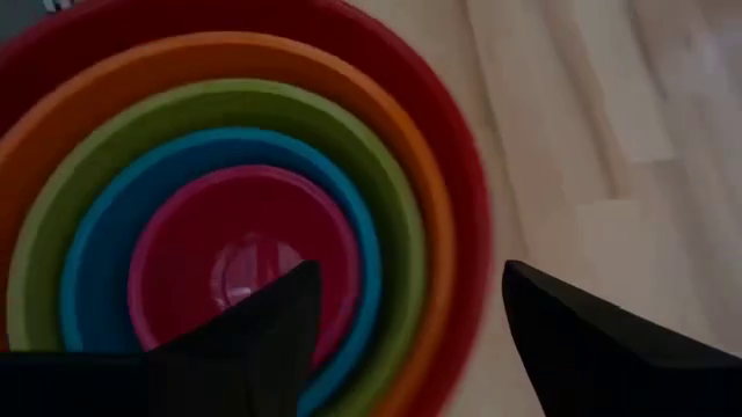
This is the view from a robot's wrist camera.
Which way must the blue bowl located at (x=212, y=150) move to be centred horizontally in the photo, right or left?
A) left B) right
B
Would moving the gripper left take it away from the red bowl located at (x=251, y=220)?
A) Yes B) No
B
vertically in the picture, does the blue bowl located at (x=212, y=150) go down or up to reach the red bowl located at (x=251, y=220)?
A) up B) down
B
